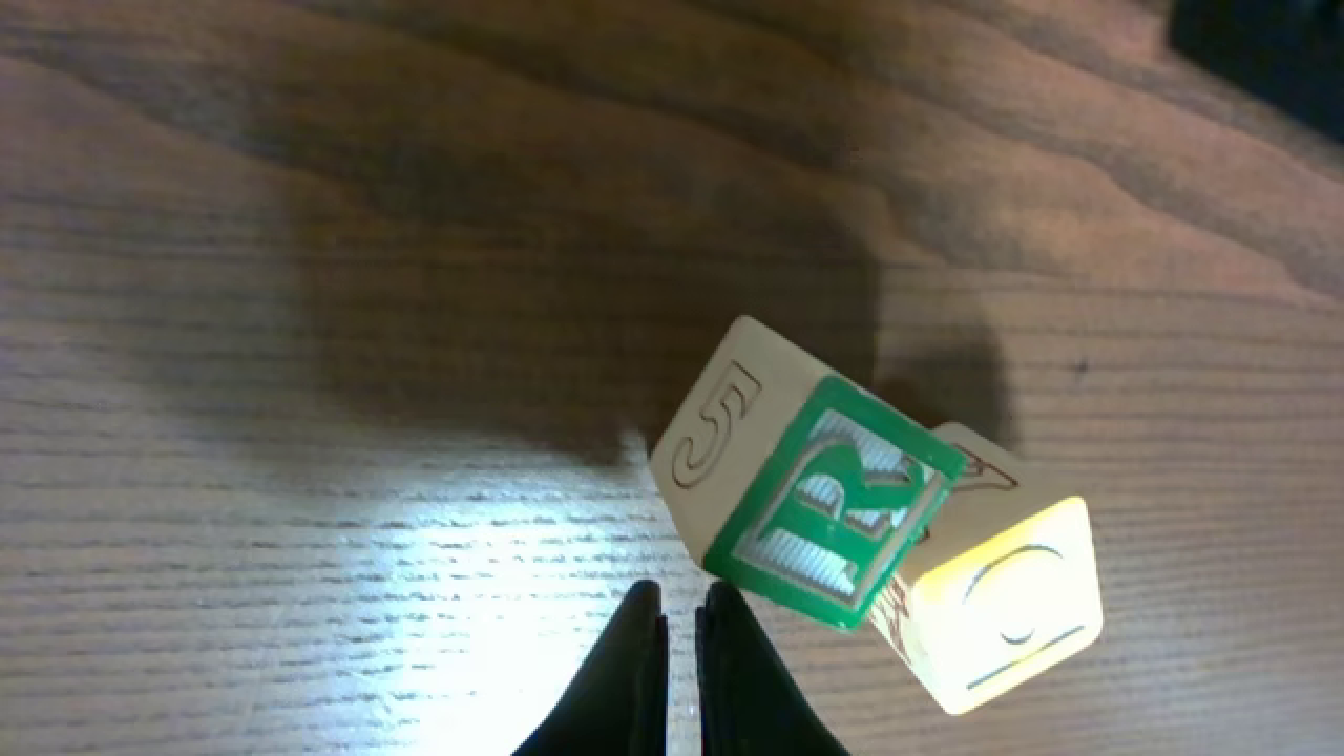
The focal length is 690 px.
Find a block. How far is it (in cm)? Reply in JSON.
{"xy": [805, 479], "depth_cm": 8.8}
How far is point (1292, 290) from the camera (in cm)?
13.8
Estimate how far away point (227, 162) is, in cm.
8.5
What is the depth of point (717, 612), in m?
0.085
